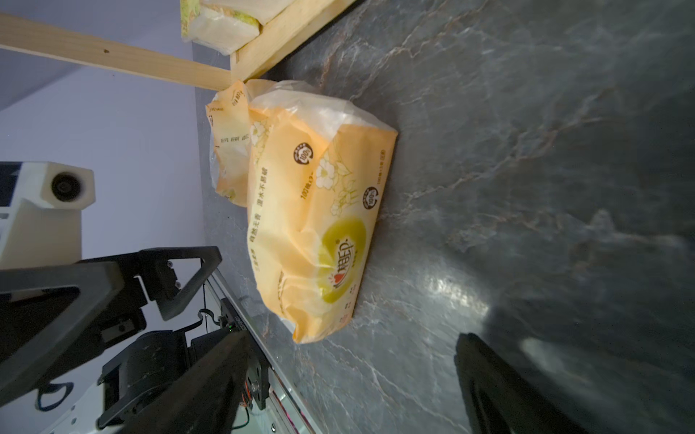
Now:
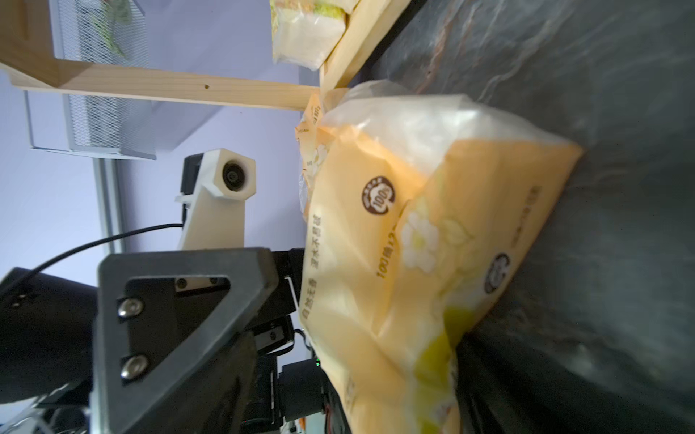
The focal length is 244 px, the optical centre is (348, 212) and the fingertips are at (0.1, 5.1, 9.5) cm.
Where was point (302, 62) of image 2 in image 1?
[214, 47]
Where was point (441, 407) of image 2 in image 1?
[331, 276]
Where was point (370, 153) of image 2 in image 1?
[298, 128]
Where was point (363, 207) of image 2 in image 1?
[294, 160]
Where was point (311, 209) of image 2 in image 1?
[259, 164]
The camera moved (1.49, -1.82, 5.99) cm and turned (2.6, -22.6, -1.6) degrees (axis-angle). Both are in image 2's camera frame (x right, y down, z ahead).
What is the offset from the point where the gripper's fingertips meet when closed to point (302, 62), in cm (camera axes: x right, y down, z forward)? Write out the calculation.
Same point in image 1: (214, 47)
Lens distortion: small
Corrected for the turn = (214, 47) rotated by (-2.6, 22.6, 1.6) degrees = (327, 78)
Disparity in x = 327 - 302 = 25 px
Pixels from centre = 327 - 348 = -21 px
Depth = (focal length × move right - pixels from centre × move ahead) / disparity = (244 × 1.49 - (-21) × 5.99) / 25 = (363.56 - (-125.79)) / 25 = 489.35 / 25 = 19.6 cm
Right of the camera ≈ -3.7 cm
Down from the camera ≈ -11.2 cm
Offset = (right, down, depth) - fingertips = (-3.7, -11.2, 19.6) - (0.1, 5.1, 9.5) = (-3.8, -16.3, 10.1) cm
Is that point where the fingertips would close? no
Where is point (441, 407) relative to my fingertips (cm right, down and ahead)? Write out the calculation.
Same point in image 1: (331, 276)
Lens distortion: small
Corrected for the turn = (331, 276) rotated by (-2.6, 22.6, 1.6) degrees = (428, 293)
Disparity in y = 293 - 407 = -114 px
Pixels from centre = 293 - 212 = 81 px
Depth = (focal length × move down - pixels from centre × move ahead) / disparity = (244 × (-1.82) - 81 × 5.99) / (-114) = (-444.08 - 485.19) / (-114) = -929.27 / (-114) = 8.2 cm
Right of the camera ≈ 3.1 cm
Down from the camera ≈ 6.1 cm
Offset = (right, down, depth) - fingertips = (3.1, 6.1, 8.2) - (0.1, 5.1, 9.5) = (3.0, 1.0, -1.3) cm
Is that point where the fingertips would close? maybe
